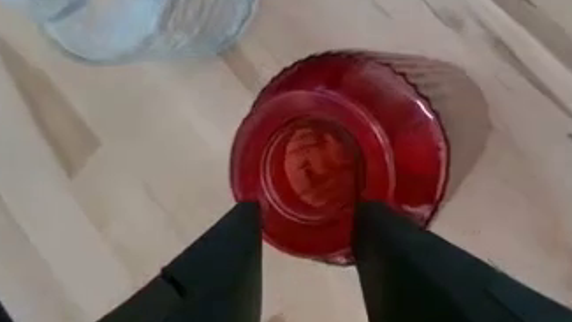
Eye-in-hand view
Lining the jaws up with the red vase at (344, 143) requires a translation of 0.2in to the right and 0.5in up.
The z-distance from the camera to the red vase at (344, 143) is 4.6in.
